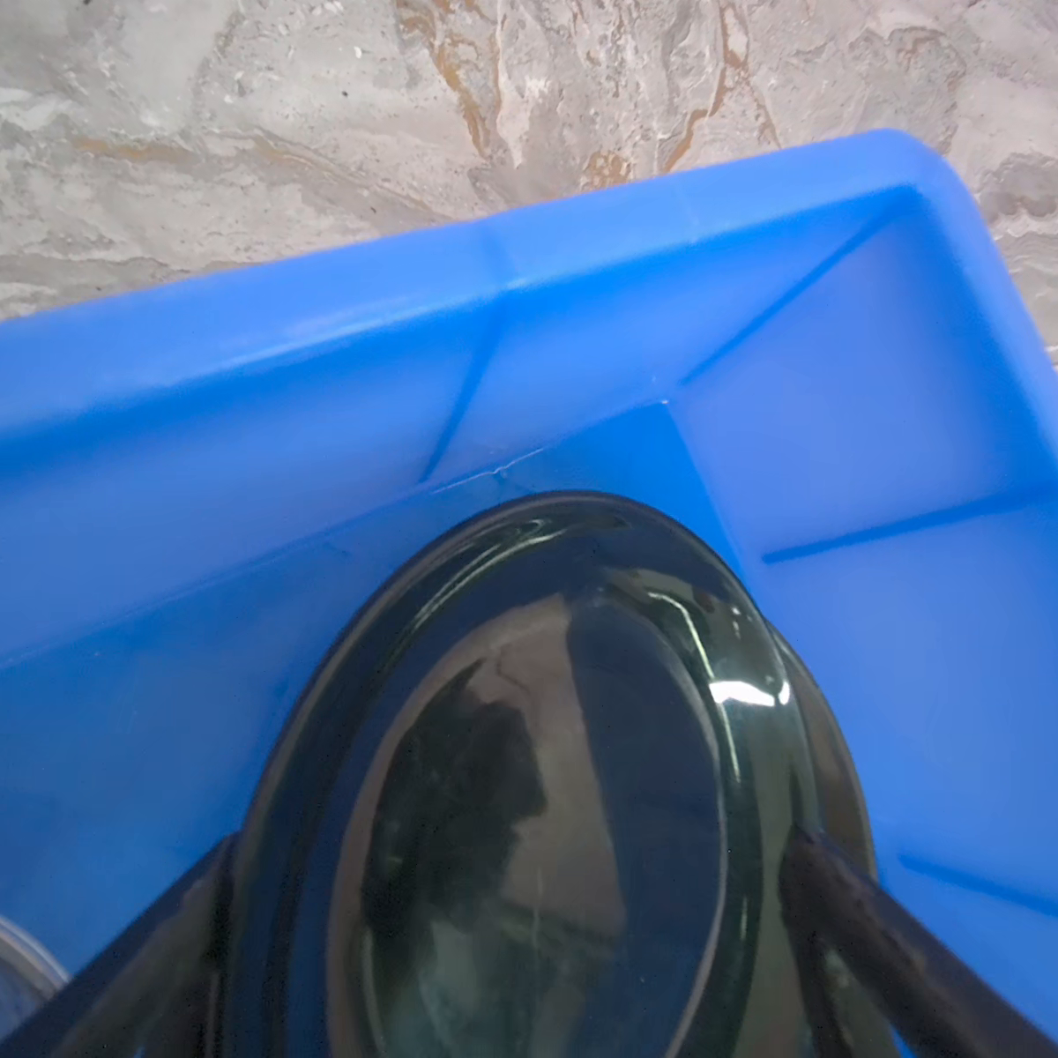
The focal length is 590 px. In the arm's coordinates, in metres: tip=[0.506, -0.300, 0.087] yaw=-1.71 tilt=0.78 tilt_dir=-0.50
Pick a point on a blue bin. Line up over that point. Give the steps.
Blue bin: pixel (44, 538)
Going straight down, the gripper lands at: (443, 791)
Offset right in the image ~ -0.072 m
Offset up in the image ~ 0.044 m
Image right, in the arm's axes = (cos(yaw), sin(yaw)) = (cos(-1.71), sin(-1.71)) = (-0.139, -0.990)
Image up, in the arm's axes = (-sin(yaw), cos(yaw)) = (0.990, -0.139)
Move = offset right * image right + offset up * image up = -0.072 * (-0.139, -0.990) + 0.044 * (0.990, -0.139) = (0.054, 0.065) m
Target = tip + move = (0.506, -0.300) + (0.054, 0.065) = (0.560, -0.235) m
Length of the move = sqrt(0.054**2 + 0.065**2) = 0.085 m
Already lined up (within 0.02 m)? 0.085 >= 0.02, so no
